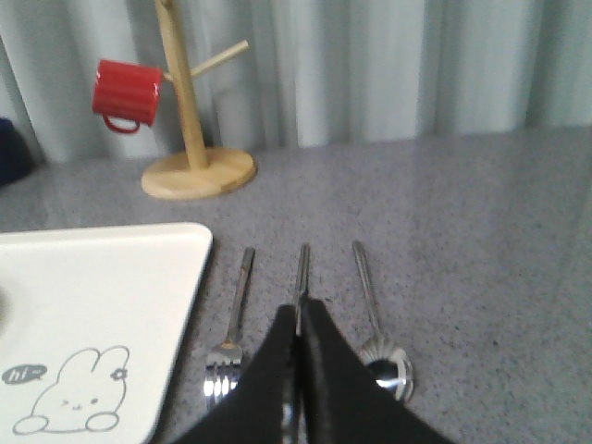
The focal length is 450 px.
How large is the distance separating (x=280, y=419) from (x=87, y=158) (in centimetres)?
70.3

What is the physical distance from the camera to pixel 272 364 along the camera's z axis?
0.274 feet

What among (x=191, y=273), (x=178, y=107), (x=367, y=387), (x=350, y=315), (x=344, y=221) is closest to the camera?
(x=367, y=387)

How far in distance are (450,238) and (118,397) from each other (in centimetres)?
31.5

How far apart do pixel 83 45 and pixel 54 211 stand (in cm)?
24.3

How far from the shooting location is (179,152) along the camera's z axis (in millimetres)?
699

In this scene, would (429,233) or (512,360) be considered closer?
(512,360)

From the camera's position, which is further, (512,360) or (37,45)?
(37,45)

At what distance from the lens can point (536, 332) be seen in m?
0.331

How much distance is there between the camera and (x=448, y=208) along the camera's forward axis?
1.602 feet

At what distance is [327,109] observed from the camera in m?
0.653

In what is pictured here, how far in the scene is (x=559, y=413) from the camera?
27.4 cm

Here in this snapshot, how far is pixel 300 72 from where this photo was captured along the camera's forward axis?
62.5 cm

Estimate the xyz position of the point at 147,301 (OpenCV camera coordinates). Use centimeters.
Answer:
(-12.4, 7.6, 39.0)

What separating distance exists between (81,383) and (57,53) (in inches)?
19.59

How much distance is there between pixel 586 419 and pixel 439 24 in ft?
1.650

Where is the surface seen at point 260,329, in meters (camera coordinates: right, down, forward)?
(-0.025, 0.092, 0.353)

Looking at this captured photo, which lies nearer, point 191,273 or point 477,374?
point 477,374

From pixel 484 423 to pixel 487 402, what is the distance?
0.050 feet

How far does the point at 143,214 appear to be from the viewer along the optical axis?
0.525 meters

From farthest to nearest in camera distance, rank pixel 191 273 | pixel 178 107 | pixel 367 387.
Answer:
pixel 178 107, pixel 191 273, pixel 367 387

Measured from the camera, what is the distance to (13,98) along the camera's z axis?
65.5 centimetres

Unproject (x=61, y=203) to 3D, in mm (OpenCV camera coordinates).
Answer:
(-283, -9, 561)
